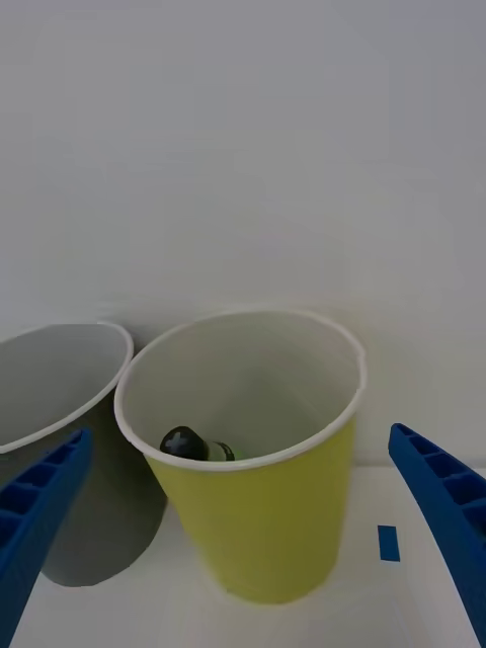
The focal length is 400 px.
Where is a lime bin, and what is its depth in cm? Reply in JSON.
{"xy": [273, 527], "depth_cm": 30.6}
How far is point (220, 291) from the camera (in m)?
0.411
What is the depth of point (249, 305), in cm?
41.5
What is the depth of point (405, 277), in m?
0.375
